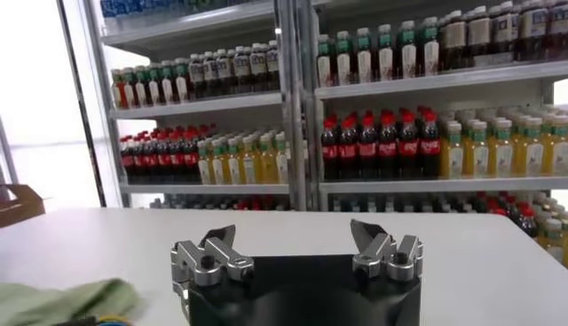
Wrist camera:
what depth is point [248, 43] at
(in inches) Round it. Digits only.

56

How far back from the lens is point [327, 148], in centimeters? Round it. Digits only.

110

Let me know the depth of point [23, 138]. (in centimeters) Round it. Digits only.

248

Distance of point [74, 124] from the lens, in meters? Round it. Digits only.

2.29

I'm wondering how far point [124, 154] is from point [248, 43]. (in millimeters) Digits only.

795

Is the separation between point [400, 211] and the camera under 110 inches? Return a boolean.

True

